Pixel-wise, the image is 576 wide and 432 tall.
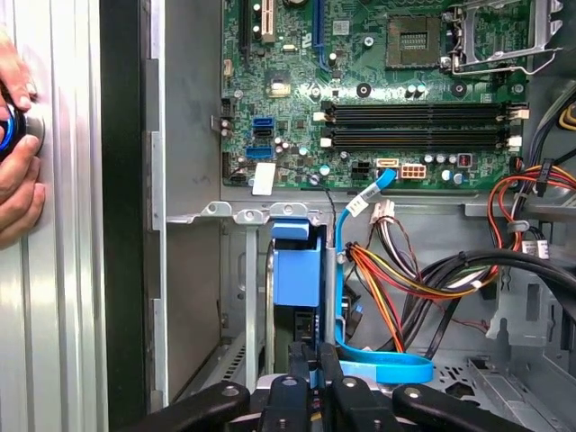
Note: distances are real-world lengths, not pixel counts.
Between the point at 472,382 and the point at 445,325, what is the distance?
1.83 inches

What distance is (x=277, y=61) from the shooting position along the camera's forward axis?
0.979ft

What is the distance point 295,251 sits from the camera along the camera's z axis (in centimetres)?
16.5

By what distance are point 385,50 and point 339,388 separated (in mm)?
269

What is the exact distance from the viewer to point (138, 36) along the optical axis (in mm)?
151

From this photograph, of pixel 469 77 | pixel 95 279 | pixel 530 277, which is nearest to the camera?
pixel 530 277

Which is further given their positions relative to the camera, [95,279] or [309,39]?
[95,279]

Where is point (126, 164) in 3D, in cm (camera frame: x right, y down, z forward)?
(-7.1, -2.5, 15.6)

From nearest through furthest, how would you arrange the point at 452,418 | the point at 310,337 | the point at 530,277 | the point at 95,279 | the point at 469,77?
the point at 452,418
the point at 310,337
the point at 530,277
the point at 469,77
the point at 95,279

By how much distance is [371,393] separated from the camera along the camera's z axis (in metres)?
0.10

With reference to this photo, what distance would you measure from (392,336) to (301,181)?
14.1cm

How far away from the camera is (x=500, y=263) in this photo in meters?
0.23

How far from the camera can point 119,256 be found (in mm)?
158

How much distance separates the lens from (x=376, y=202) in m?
0.30

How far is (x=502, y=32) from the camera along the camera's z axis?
0.902 feet

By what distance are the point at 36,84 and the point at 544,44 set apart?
441mm

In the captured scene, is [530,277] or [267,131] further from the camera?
[267,131]

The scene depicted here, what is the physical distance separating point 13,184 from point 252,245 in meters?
0.28

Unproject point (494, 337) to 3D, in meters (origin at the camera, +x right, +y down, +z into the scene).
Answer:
(0.149, 0.084, 0.254)

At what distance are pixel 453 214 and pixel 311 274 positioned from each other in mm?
187

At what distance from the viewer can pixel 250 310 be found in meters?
0.17

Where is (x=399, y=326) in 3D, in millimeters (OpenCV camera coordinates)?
(77, 73, 246)

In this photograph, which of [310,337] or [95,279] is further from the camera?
[95,279]
